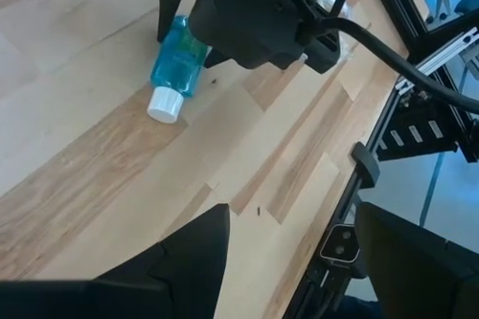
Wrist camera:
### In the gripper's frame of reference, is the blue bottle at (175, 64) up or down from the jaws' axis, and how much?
It's 4.1 centimeters up in the gripper's frame.

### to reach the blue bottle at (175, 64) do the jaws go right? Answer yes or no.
no

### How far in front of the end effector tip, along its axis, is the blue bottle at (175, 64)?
It's 15.8 centimeters.

